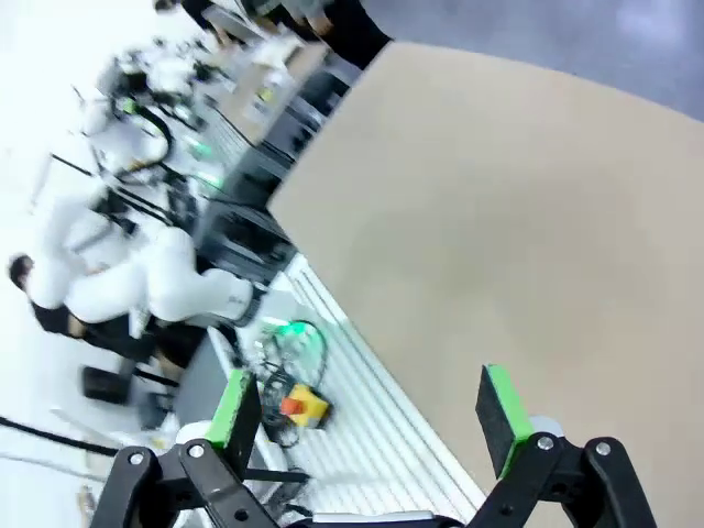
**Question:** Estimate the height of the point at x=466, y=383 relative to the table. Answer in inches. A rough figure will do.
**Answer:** roughly 0 in

